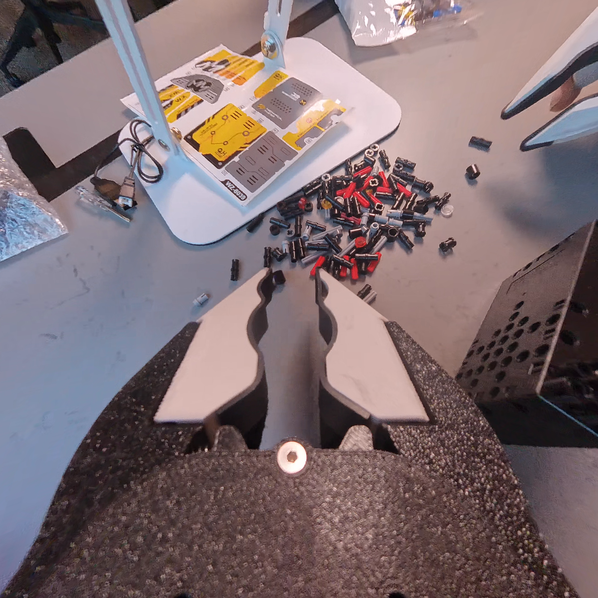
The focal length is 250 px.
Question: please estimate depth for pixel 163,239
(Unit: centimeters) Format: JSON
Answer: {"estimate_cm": 20.0}

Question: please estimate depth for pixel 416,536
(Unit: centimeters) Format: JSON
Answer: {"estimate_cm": 4.2}

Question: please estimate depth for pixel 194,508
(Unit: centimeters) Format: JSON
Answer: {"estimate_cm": 4.5}

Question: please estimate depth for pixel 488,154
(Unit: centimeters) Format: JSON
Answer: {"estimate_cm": 20.4}

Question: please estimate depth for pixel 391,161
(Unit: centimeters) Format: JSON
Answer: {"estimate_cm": 20.9}

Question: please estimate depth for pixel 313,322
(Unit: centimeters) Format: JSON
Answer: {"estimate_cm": 17.0}

